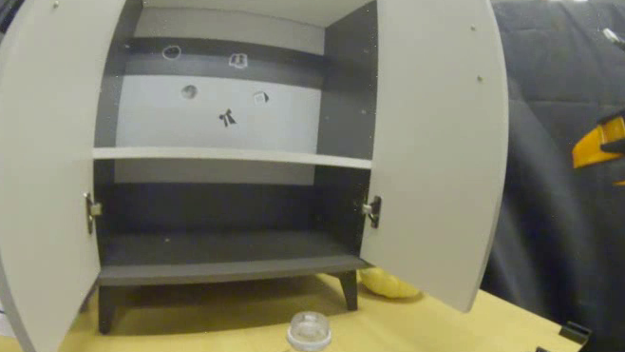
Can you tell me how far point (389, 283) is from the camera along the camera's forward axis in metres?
0.463

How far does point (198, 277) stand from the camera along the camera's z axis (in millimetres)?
323

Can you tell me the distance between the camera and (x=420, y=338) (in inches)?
14.83

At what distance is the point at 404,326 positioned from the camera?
0.405 meters

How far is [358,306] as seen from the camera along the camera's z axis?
45.5 cm

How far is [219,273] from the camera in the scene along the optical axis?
1.100 feet

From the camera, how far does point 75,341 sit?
0.252m

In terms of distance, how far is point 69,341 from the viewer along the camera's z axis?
0.813 feet

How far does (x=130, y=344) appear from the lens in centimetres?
28.2
